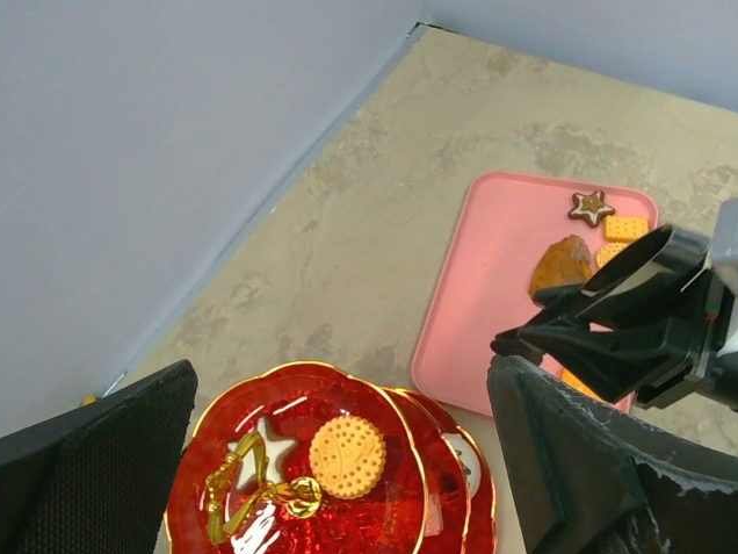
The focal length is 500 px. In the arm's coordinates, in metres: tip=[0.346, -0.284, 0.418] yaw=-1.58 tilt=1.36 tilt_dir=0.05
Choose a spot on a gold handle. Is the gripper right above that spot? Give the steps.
Gold handle: at (298, 494)
Spot straight below the gripper: (443, 486)
Gap right in the picture ~ -0.077 m
Gap up in the picture ~ -0.015 m
Picture right, in the arm's axes = (cos(yaw), sin(yaw)) = (cos(-1.58), sin(-1.58)) = (-0.009, -1.000)
Picture up, in the arm's axes = (-sin(yaw), cos(yaw)) = (1.000, -0.009)
Move = gap right * picture right + gap up * picture up = -0.077 * (-0.009, -1.000) + (-0.015) * (1.000, -0.009) = (-0.014, 0.077) m
New position = tip + move = (0.346, -0.284) + (-0.014, 0.077) = (0.332, -0.207) m
Length of the move = sqrt((-0.014)**2 + 0.077**2) = 0.078 m
Lined up (within 0.02 m)? 0.078 >= 0.02, so no
